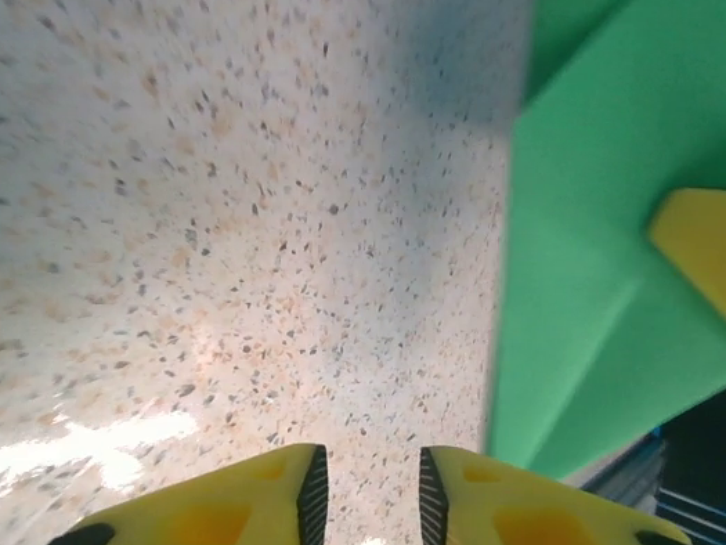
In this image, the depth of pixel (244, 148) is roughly 14.6 cm.
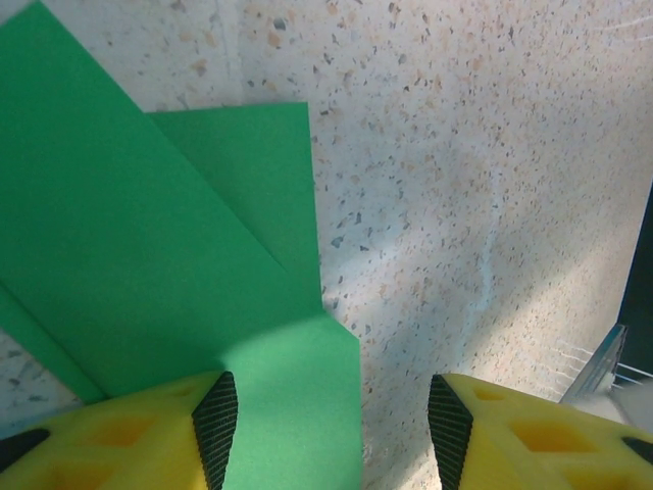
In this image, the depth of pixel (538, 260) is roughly 23.2 cm.
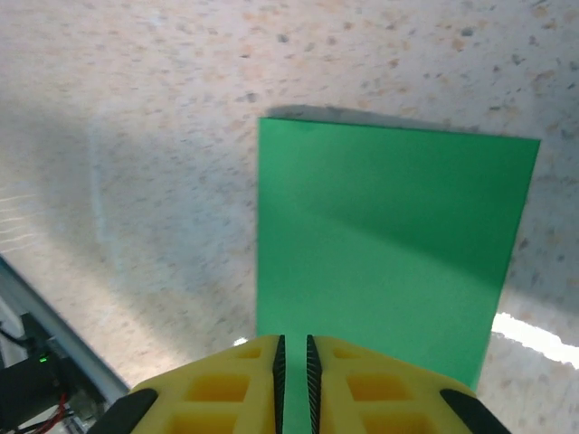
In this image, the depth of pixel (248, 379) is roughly 6.6 cm.
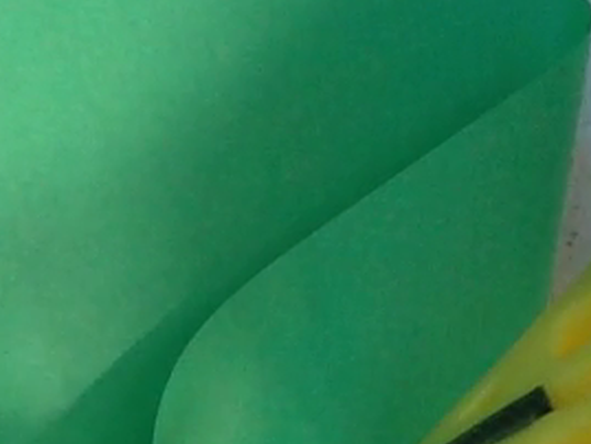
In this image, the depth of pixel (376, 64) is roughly 10.6 cm.
